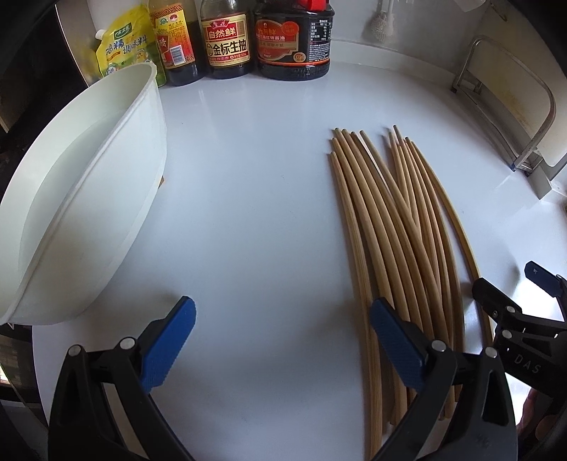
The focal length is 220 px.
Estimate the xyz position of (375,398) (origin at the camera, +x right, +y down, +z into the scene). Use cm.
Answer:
(5.4, 9.5, 9.3)

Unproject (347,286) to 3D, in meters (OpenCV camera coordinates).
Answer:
(0.039, 0.029, 0.125)

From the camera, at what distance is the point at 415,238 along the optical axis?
12.5cm

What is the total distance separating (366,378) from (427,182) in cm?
15.9

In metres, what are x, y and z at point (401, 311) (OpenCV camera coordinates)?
(0.070, 0.043, 0.109)

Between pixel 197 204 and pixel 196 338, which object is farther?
pixel 197 204

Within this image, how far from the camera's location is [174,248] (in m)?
0.137

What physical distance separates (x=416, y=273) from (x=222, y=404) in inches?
5.62

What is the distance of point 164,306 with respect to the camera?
4.75 inches

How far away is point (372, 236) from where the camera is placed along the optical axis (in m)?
0.131

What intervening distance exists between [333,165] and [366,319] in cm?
11.5

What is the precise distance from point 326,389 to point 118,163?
17.0cm

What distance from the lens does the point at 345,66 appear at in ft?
0.835

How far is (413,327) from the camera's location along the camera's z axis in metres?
0.076

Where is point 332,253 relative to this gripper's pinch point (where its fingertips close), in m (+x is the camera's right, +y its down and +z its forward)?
(0.031, -0.025, 0.003)

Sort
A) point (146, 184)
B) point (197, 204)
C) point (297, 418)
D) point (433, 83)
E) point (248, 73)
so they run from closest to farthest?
point (297, 418)
point (146, 184)
point (197, 204)
point (248, 73)
point (433, 83)

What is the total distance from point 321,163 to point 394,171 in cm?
6.4

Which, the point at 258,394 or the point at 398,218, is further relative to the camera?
the point at 398,218

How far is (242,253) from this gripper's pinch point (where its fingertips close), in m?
0.035

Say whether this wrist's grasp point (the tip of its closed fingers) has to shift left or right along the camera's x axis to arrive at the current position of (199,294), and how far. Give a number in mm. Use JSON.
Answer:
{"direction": "left", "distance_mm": 51}

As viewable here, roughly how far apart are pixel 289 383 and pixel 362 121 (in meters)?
0.232

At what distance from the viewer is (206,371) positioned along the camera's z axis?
10.5 cm

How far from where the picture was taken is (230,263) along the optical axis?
132 mm

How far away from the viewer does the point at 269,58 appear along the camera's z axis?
20.1 centimetres

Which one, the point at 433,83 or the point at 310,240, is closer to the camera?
the point at 310,240

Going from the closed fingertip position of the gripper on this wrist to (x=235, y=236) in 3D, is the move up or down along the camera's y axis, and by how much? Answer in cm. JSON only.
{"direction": "up", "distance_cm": 3.6}

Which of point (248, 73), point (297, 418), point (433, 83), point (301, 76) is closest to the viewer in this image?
point (297, 418)
